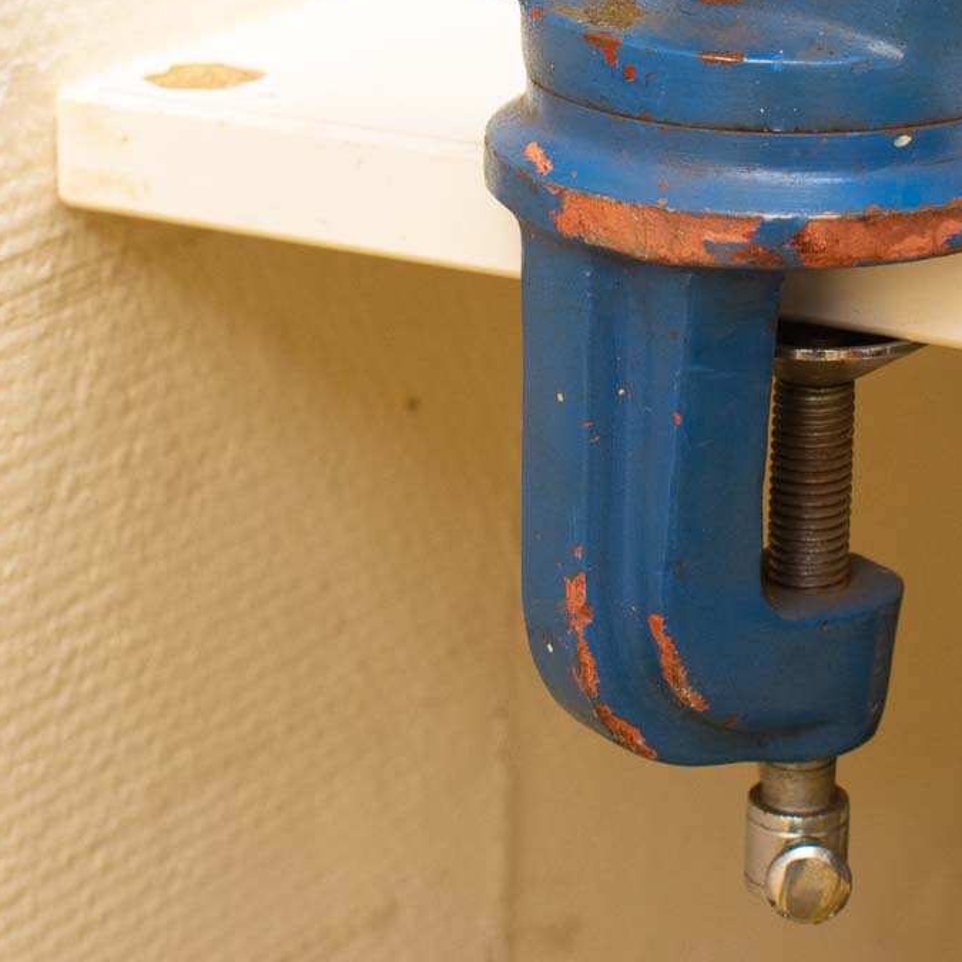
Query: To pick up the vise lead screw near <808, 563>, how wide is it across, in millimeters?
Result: 11mm.
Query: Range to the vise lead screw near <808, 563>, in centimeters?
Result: 53.3cm.
